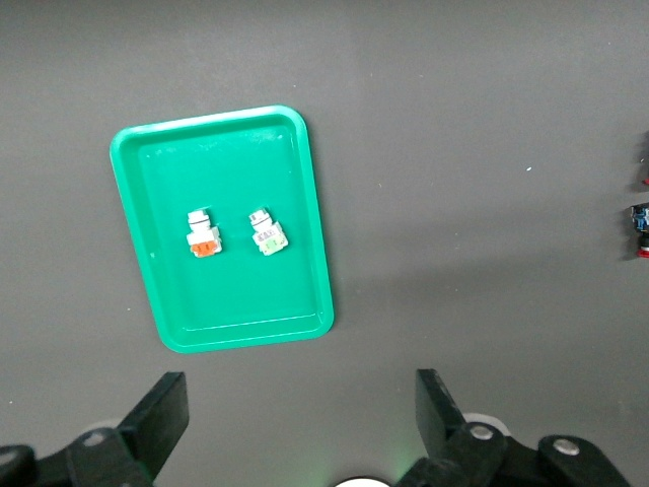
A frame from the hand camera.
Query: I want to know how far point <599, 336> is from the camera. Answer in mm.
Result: The depth is 611 millimetres.
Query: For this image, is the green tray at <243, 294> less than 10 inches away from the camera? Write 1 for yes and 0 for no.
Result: 0
